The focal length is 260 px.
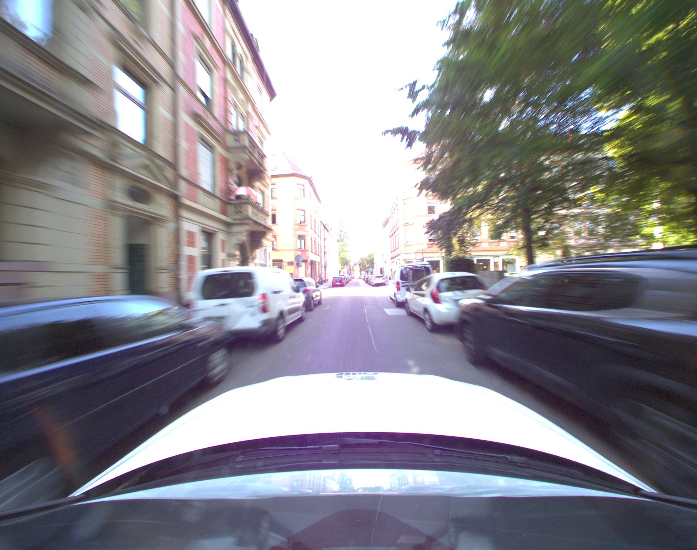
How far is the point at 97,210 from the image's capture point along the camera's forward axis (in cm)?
637

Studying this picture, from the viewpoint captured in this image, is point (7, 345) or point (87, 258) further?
point (87, 258)

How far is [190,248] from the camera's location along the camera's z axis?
32.2ft

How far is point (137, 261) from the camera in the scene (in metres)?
8.30

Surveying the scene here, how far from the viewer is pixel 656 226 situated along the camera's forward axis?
414 inches

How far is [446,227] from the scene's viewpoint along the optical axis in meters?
11.9

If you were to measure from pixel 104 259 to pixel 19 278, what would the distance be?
1842mm

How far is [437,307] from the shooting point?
6605mm

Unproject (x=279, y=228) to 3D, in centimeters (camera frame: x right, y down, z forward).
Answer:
(-937, -570, 3324)

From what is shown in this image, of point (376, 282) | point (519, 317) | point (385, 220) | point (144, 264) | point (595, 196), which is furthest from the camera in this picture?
point (385, 220)

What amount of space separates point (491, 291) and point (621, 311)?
184 cm

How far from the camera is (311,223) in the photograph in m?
37.0

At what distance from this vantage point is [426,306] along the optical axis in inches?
271

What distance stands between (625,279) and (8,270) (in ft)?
28.4

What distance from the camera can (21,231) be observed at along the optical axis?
4812 mm

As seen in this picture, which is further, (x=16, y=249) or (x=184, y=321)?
(x=16, y=249)

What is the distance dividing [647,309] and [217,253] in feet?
42.4

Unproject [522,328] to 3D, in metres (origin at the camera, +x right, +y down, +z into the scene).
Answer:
(2.07, 0.67, 3.19)

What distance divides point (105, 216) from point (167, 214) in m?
2.25

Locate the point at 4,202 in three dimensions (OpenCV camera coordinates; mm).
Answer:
(-6329, -1265, 4731)

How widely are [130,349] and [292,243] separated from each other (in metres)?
31.6

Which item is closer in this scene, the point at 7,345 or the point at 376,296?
the point at 7,345

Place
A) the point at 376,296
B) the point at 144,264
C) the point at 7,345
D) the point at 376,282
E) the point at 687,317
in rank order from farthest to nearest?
the point at 376,282
the point at 376,296
the point at 144,264
the point at 687,317
the point at 7,345
